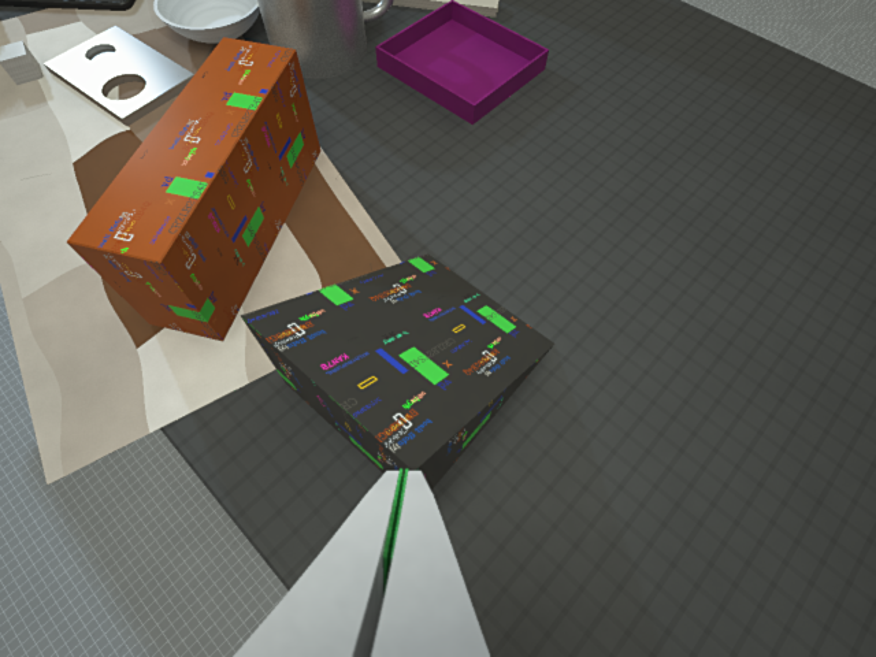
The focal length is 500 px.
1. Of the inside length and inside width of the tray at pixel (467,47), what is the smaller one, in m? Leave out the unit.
0.10
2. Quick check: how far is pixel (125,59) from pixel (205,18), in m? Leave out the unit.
0.09
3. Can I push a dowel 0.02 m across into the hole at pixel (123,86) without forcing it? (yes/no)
Yes.
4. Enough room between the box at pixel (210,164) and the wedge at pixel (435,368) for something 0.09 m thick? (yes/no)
No.
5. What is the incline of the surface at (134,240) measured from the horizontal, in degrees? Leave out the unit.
0
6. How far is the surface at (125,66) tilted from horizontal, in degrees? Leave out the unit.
1
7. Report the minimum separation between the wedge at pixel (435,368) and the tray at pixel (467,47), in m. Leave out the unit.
0.14
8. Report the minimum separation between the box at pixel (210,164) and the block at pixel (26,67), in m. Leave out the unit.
0.22
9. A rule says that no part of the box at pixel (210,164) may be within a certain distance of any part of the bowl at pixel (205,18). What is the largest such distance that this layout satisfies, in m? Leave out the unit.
0.12
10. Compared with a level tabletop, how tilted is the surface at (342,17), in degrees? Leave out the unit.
90
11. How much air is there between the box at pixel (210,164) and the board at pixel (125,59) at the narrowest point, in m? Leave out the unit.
0.10
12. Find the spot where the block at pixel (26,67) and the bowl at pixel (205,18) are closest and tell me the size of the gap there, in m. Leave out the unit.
0.11
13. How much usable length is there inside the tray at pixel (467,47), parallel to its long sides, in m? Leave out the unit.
0.11
